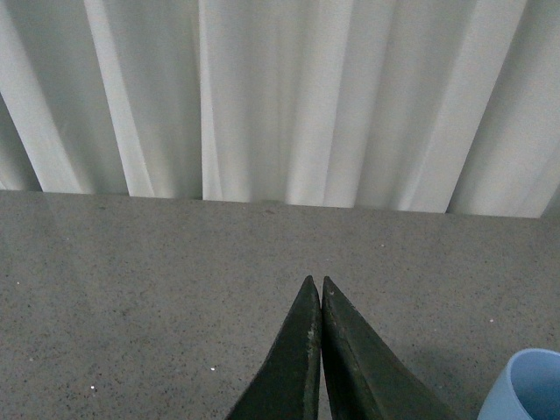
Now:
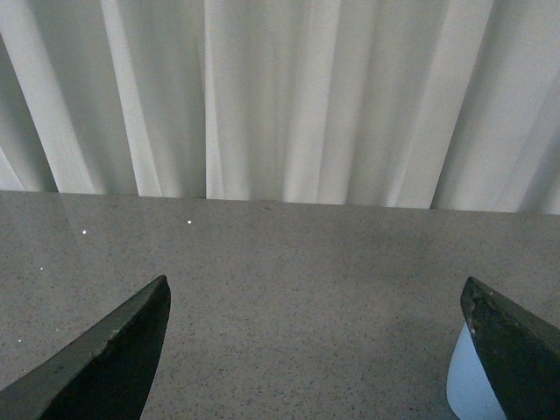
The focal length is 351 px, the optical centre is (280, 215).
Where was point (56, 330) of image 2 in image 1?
[29, 359]
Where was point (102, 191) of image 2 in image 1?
[89, 190]
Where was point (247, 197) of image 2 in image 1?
[247, 199]
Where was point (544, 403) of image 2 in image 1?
on the gripper
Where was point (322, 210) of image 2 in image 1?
[329, 215]
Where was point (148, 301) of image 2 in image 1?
on the gripper
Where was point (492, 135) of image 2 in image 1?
[521, 135]
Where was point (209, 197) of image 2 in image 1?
[205, 198]
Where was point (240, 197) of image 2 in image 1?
[240, 199]
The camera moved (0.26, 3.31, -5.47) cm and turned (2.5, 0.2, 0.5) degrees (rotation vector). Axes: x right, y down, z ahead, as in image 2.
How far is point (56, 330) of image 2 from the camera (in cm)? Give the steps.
Match in image 1: (29, 359)
Lens distortion: small
Without the rotation = (29, 359) rotated by (-2.5, -0.2, -0.5) degrees = (24, 380)
Disparity in y = 380 - 330 = 50 px
Pixels from centre = 380 - 215 = 165 px
Depth = (focal length * move down - pixels from centre * move ahead) / disparity = (351 * 3.31 - 165 * (-5.47)) / 50 = (1161.81 - (-902.55)) / 50 = 2064.36 / 50 = 41.3 cm
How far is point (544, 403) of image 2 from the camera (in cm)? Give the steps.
Match in image 1: it moves with the camera, so can't triangulate
Estimated depth ~ 7.3 cm
